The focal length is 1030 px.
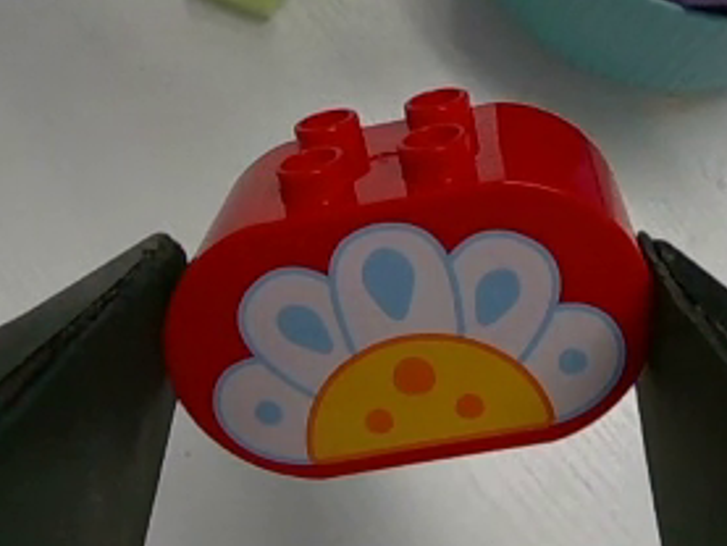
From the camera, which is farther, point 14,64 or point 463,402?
point 14,64

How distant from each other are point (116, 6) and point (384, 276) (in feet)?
0.860

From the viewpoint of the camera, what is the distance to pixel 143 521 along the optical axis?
0.133 m

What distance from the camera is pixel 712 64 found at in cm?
29.4

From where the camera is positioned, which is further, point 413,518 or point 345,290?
point 413,518

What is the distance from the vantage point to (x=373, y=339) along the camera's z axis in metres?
0.132

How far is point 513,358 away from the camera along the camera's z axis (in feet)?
0.432

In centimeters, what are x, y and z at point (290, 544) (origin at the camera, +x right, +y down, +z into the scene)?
(-2.2, 8.4, 33.5)

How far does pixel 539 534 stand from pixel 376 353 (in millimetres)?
223

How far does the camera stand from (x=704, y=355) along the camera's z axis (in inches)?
4.18

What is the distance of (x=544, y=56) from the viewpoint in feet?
1.169

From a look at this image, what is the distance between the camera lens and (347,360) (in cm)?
13.3

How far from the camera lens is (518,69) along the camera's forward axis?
0.355 metres

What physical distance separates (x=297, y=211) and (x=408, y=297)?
0.057ft

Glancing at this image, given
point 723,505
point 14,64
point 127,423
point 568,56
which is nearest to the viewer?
point 723,505

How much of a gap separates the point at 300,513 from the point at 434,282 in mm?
223

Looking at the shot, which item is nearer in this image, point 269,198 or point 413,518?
point 269,198

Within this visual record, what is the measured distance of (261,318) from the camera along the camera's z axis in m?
0.132

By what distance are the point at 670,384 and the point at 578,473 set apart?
0.734 ft

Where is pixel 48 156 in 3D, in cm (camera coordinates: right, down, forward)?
(-10.4, -4.0, 35.0)

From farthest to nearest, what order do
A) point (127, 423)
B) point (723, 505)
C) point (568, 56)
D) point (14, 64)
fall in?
point (14, 64) → point (568, 56) → point (127, 423) → point (723, 505)

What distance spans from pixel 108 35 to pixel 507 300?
264 mm

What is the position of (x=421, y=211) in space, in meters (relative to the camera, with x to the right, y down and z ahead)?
(0.007, -0.008, 0.124)
